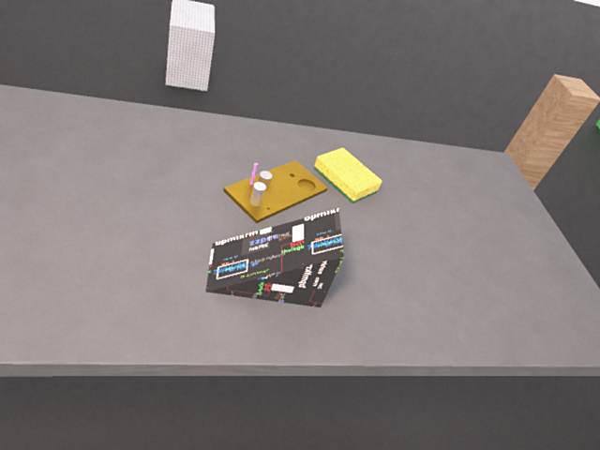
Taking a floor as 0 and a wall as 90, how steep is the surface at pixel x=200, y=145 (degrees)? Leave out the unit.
0
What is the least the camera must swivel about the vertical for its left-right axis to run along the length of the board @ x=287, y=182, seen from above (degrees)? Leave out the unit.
43
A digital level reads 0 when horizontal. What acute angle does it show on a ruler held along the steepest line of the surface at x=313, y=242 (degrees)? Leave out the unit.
34
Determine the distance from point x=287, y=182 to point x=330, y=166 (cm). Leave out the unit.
8
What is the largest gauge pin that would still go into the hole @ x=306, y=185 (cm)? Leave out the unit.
3
